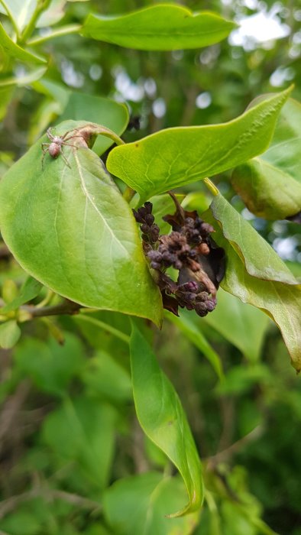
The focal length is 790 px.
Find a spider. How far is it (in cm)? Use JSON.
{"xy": [57, 145], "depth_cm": 25.9}
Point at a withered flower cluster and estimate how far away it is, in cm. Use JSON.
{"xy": [183, 259], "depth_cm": 25.5}
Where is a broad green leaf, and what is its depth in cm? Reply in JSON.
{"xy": [165, 418], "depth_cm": 28.1}
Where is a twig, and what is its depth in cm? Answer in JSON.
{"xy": [53, 309], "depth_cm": 31.3}
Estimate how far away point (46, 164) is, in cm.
26.3
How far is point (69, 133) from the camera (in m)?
0.266
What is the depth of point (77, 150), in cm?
26.0
